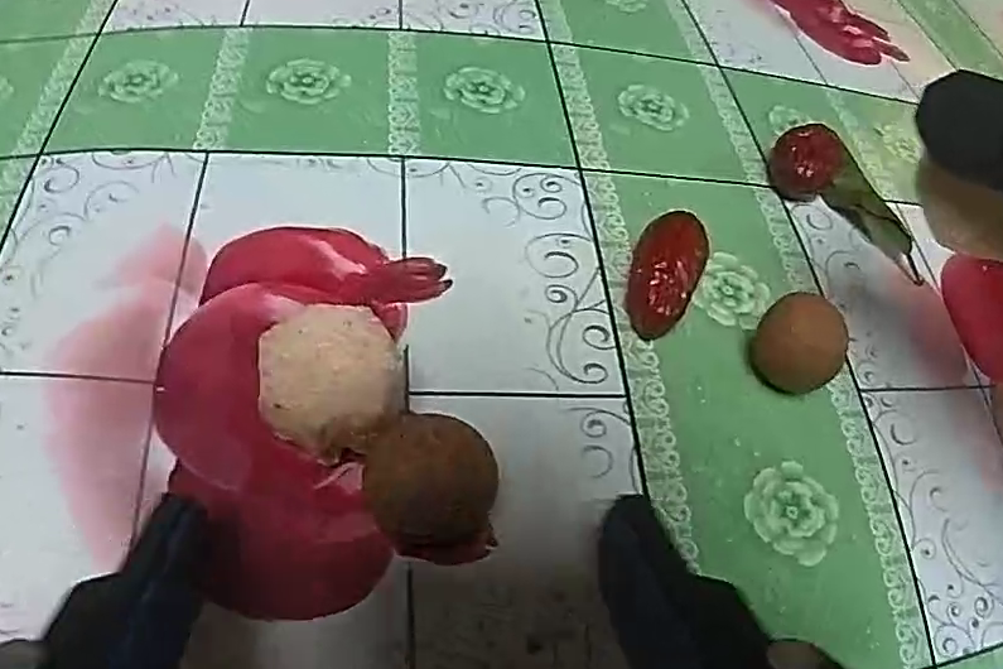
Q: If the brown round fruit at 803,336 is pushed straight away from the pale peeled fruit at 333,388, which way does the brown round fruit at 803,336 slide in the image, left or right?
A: right
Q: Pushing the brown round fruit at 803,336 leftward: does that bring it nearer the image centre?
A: yes
